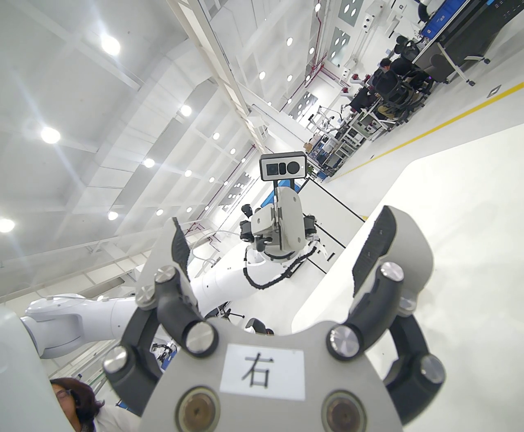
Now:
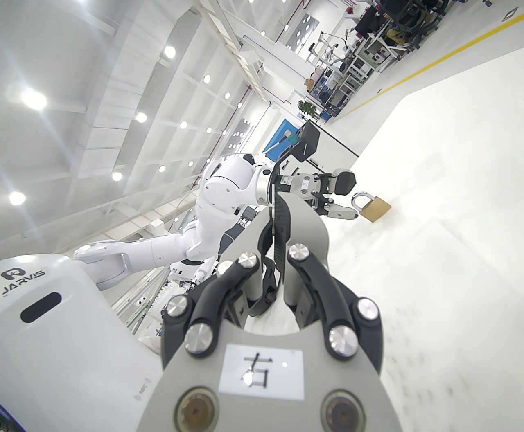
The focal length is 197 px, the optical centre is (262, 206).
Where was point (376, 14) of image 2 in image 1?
[368, 93]
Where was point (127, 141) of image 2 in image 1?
[130, 183]
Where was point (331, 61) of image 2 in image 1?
[328, 130]
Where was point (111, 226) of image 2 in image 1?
[94, 266]
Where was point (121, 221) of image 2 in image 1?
[106, 262]
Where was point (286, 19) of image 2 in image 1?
[290, 94]
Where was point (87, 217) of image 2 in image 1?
[72, 254]
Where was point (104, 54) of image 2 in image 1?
[124, 104]
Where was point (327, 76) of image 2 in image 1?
[324, 141]
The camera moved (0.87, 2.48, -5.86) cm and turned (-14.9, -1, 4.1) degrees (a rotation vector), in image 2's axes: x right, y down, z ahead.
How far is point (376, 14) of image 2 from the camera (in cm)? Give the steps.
In image 1: (368, 93)
Lens distortion: too large to triangulate
Depth ≈ 345.7 cm
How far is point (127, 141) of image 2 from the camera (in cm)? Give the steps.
In image 1: (130, 183)
Lens distortion: too large to triangulate
Depth ≈ 365.6 cm
